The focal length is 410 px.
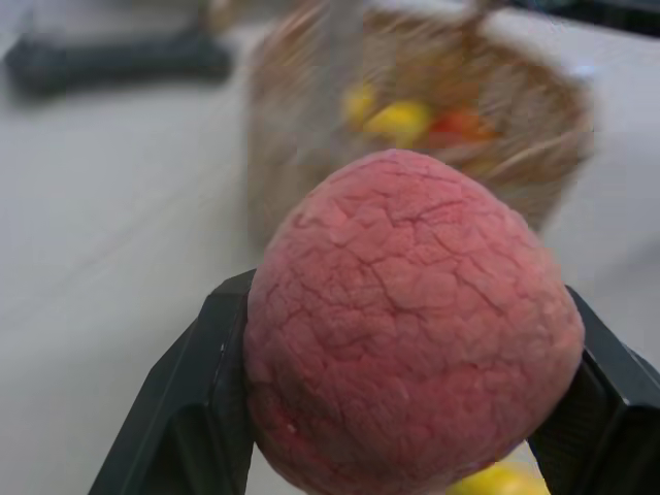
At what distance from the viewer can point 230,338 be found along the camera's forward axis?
6.4cm

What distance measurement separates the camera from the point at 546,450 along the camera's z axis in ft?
0.229

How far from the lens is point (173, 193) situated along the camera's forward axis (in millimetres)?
290

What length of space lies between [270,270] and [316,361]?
0.055ft

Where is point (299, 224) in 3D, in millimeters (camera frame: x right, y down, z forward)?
(-5, -4, 66)

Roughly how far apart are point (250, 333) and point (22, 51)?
467 mm

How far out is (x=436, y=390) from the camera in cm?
5.5

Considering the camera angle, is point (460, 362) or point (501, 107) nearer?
point (460, 362)

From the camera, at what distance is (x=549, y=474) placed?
70 millimetres

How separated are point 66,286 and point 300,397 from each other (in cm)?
22.1

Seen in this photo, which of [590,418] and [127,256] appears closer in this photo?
[590,418]

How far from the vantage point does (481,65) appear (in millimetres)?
294

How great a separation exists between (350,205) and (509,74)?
0.274 metres

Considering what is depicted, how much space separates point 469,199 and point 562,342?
1.00 inches

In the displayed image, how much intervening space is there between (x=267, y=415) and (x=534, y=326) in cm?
4.2

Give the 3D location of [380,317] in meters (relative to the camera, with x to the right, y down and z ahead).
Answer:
(0.007, 0.010, 0.056)

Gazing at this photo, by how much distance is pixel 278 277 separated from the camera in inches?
2.53

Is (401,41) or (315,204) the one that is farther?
(401,41)

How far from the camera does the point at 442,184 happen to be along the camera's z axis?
0.216 feet

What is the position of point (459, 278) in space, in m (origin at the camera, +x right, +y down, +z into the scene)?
(0.018, 0.004, 0.057)

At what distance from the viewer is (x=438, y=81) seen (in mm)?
315
